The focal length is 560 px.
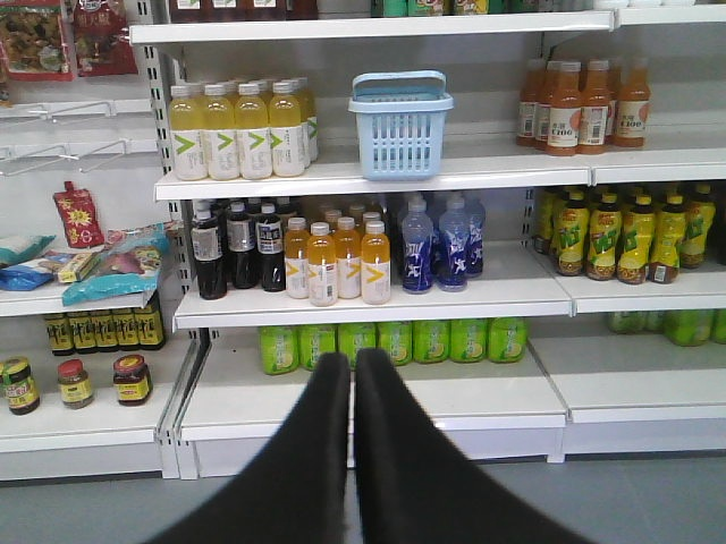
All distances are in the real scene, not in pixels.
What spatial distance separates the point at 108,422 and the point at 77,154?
65.9 centimetres

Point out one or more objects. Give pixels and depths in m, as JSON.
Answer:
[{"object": "basket", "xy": [397, 142], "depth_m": 1.062}, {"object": "shelf", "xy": [499, 172], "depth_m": 1.134}]

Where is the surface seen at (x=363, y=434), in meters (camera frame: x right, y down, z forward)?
(0.003, 0.030, 0.093)

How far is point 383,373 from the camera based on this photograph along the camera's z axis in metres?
0.109

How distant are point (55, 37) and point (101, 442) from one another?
0.918m

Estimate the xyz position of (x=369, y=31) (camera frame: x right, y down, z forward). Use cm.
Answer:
(3.9, -39.9, 101.3)

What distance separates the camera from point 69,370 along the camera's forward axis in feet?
4.287

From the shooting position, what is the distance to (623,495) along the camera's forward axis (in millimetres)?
1236

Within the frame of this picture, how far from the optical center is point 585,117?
1212 mm

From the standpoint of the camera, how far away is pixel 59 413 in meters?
1.333

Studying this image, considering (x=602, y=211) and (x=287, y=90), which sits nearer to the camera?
(x=287, y=90)

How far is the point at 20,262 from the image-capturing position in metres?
1.354

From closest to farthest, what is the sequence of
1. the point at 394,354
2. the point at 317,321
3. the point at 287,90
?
the point at 287,90, the point at 317,321, the point at 394,354

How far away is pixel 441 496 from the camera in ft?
0.237

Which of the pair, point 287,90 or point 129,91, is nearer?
point 287,90

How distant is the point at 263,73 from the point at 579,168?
77.3 centimetres

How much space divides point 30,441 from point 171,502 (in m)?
0.345

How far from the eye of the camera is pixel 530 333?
1.583m
